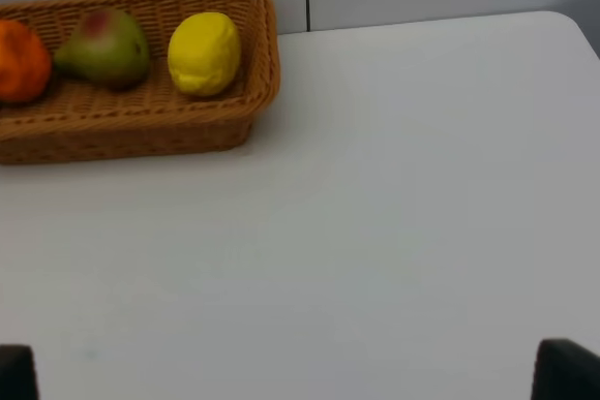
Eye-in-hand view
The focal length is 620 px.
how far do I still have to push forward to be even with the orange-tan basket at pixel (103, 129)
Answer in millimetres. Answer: 384
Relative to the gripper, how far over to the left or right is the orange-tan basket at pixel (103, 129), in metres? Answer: left 0.132
